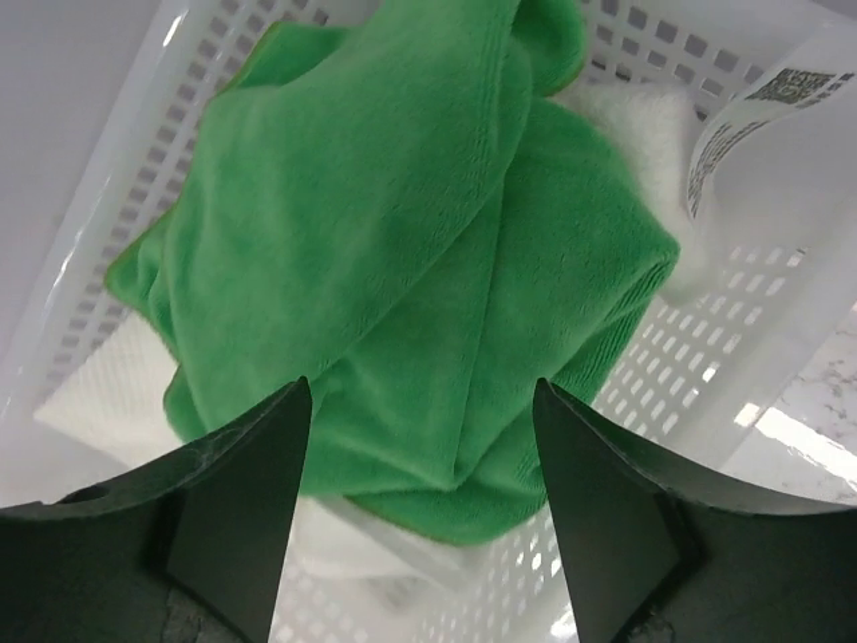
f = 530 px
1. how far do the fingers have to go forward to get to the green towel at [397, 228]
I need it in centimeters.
5.1 cm
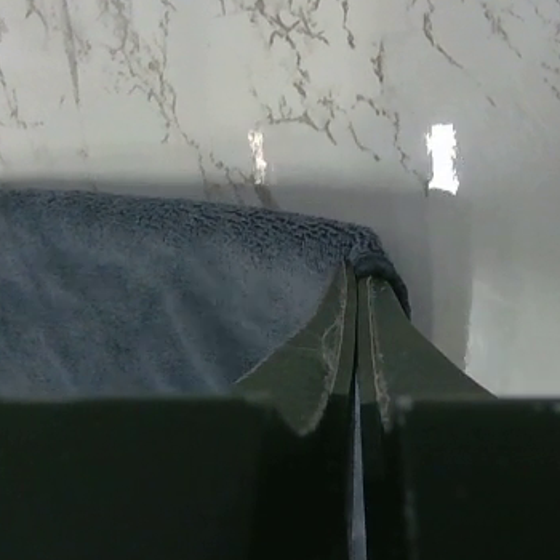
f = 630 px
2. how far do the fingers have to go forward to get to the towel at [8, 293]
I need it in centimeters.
5.3 cm
